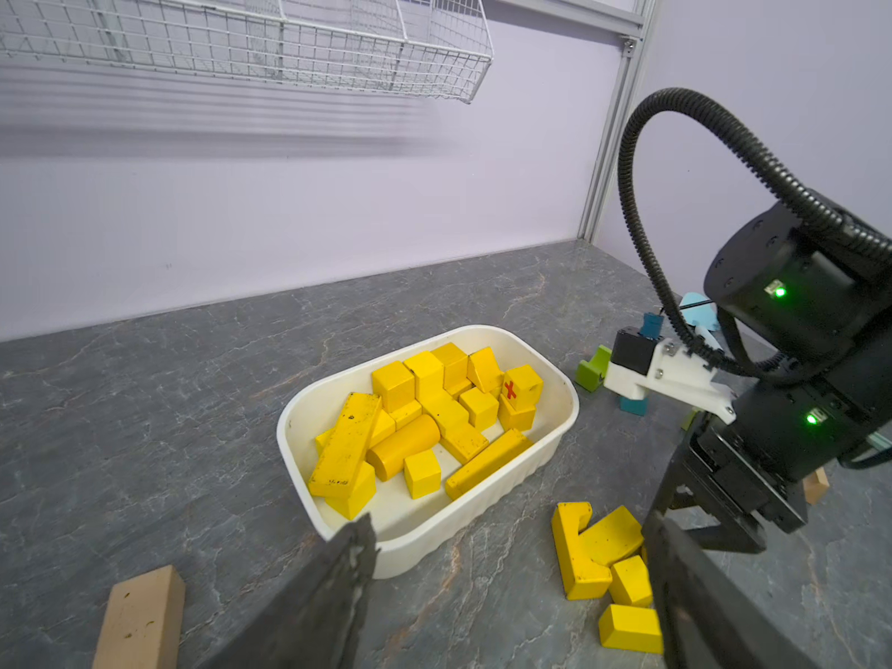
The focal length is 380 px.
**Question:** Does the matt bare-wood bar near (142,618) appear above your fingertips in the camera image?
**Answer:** No

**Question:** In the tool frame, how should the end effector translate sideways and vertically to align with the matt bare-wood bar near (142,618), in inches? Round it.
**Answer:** 8 inches left, 6 inches down

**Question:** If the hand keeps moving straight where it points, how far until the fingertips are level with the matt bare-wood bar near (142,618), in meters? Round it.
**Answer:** Around 0.06 meters

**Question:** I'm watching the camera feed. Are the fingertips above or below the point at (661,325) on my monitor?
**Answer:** Below

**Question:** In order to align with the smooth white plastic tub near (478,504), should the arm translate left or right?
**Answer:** Left

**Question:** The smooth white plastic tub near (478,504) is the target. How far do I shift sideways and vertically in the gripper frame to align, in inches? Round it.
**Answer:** 1 inch left, then 6 inches down

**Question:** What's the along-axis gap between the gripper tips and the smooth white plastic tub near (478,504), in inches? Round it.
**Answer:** Around 6 inches

